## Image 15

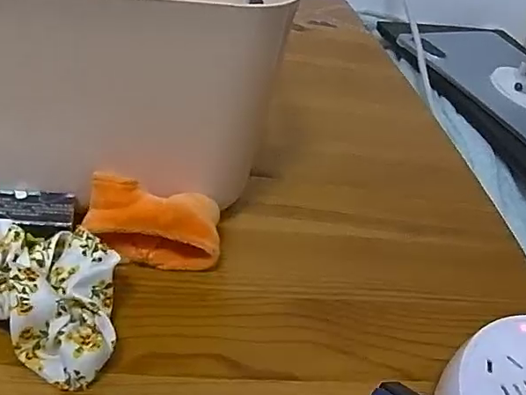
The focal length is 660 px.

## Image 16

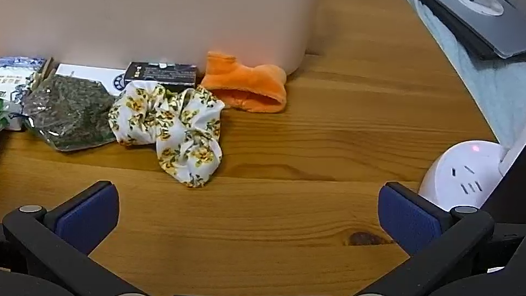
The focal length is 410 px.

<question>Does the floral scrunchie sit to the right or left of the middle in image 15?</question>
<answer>left</answer>
